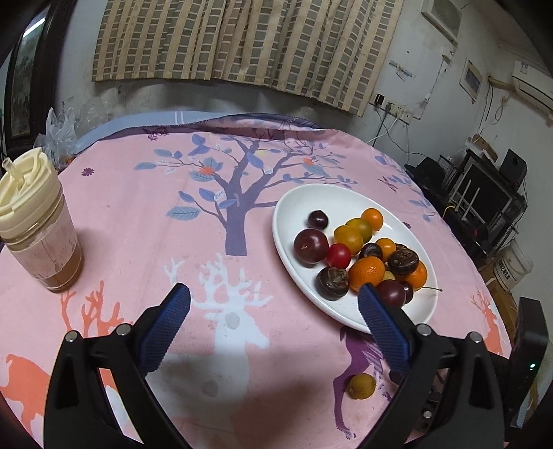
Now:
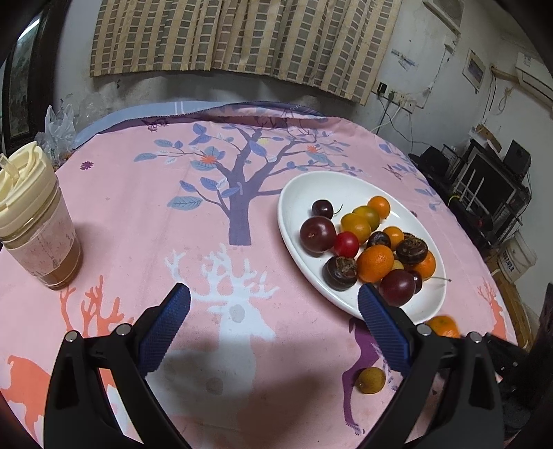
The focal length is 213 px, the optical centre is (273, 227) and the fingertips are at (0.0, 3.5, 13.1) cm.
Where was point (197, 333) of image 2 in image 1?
[194, 338]
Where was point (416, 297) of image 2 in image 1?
[407, 306]
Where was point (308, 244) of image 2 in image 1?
[301, 255]
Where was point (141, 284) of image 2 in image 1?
[140, 289]
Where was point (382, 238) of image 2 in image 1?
[374, 250]
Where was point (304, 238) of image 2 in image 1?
[298, 249]
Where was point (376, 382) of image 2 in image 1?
[367, 388]
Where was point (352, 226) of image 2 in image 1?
[345, 238]
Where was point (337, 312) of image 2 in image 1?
[328, 321]
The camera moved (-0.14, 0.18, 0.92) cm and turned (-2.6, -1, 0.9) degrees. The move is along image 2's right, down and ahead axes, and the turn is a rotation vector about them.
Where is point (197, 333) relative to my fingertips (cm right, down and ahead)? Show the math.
Match in image 1: (194, 338)
Lens distortion: too large to triangulate
Depth ≈ 14.8 cm
Right of the camera ≈ -6.1 cm
Down from the camera ≈ 8.5 cm
Offset = (right, down, depth) - fingertips = (-6.1, 8.5, 14.8) - (0.0, 3.5, 13.1) = (-6.1, 5.0, 1.7) cm
Between the fingers? no
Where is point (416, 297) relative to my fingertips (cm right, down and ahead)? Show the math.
Match in image 1: (407, 306)
Lens distortion: too large to triangulate
Depth ≈ 21.4 cm
Right of the camera ≈ 18.0 cm
Down from the camera ≈ 8.8 cm
Offset = (right, down, depth) - fingertips = (18.0, 8.8, 21.4) - (0.0, 3.5, 13.1) = (18.0, 5.3, 8.3) cm
Between the fingers? no
